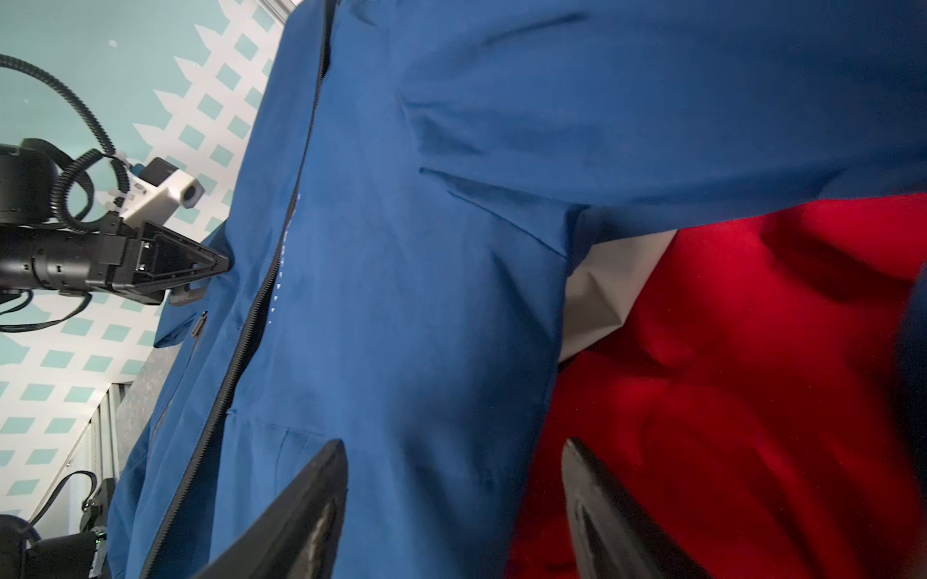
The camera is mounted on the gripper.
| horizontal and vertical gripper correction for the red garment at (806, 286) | right by 0.110 metres, up by 0.040 metres |
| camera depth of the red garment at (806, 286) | 0.103 metres |
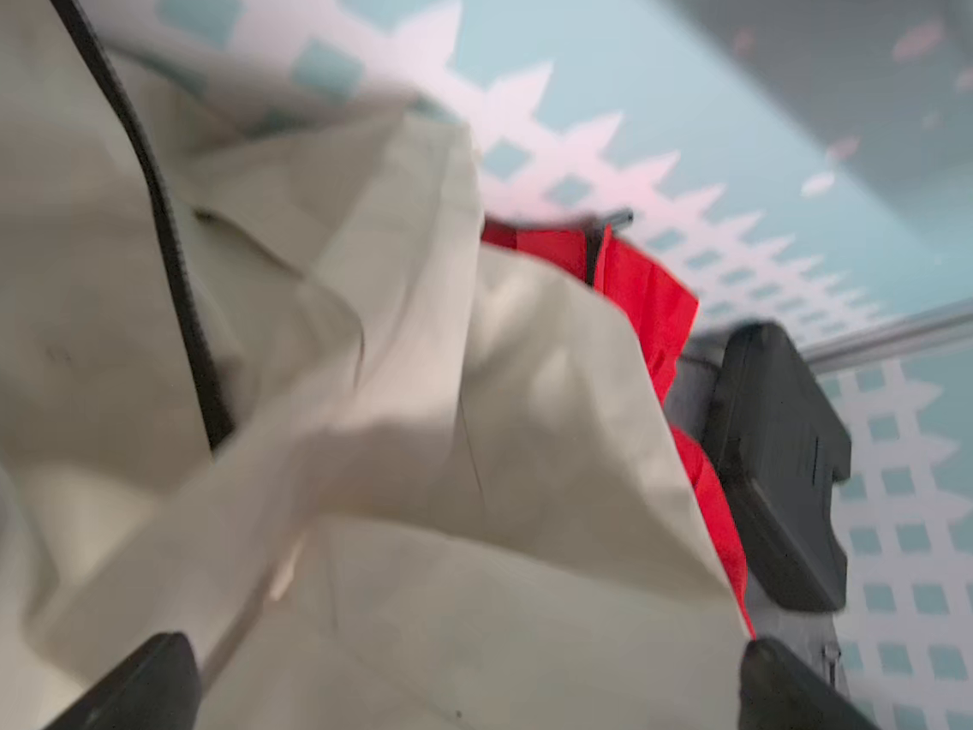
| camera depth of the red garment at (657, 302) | 0.435 metres |
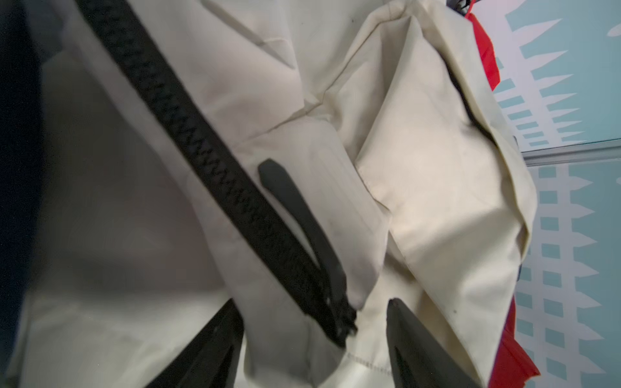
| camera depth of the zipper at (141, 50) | 0.061 metres |
